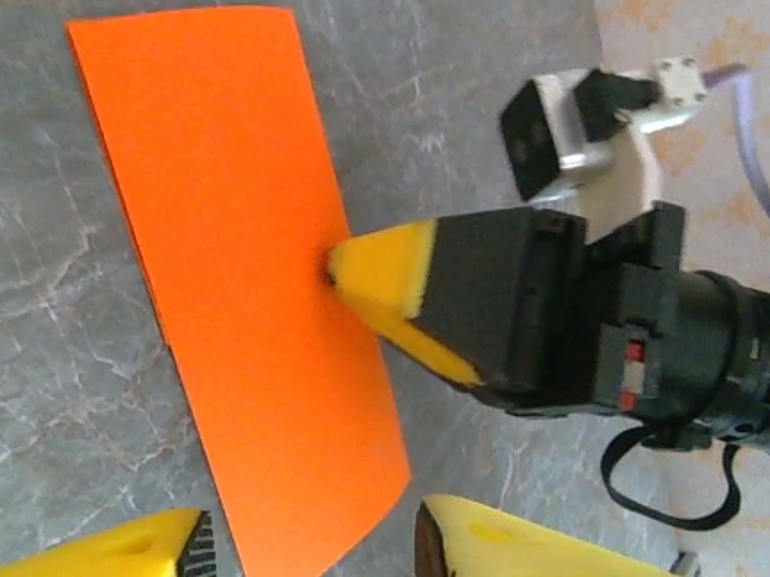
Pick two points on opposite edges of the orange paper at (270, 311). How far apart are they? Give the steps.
True span ≈ 19.8 cm
Edges: (177, 13), (346, 550)
Span in pixels = √((346 − 177)² + (550 − 13)²) = 563 px
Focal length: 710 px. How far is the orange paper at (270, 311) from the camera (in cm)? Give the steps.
Depth = focal length × true span / span in pixels = 710 × 19.8 / 563 = 25.0 cm
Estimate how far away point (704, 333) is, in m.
0.227
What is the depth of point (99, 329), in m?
0.190
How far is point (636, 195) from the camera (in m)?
0.240
